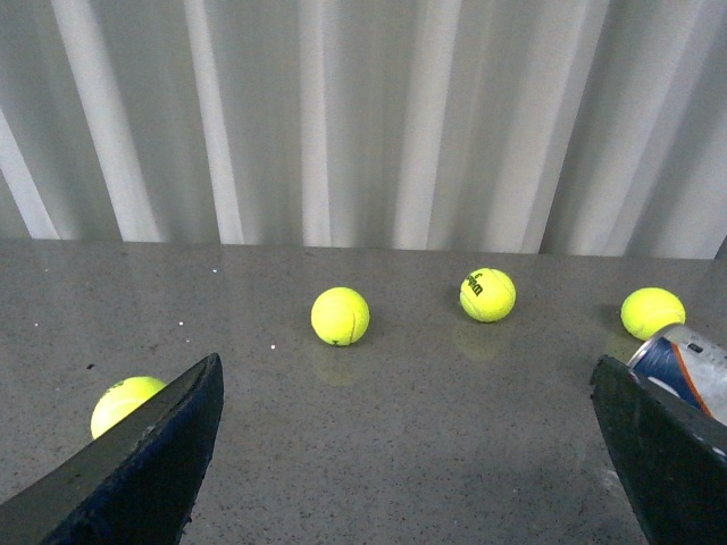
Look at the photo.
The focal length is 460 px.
1. Checking: how far is the surface at <582, 133> from my camera right now? A rough figure will do.
Approximately 68 cm
2. is the surface at <668, 134> more distant from the lens than the surface at <64, 26>
True or false?
True
3. Not the pixel distance, the real one: how far is the surface at <36, 355> from the surface at <317, 374>? A rough figure will do.
Approximately 31 cm
4. Depth comparison between the surface at <317, 374> and the surface at <507, 484>: which is farther?
The surface at <317, 374>
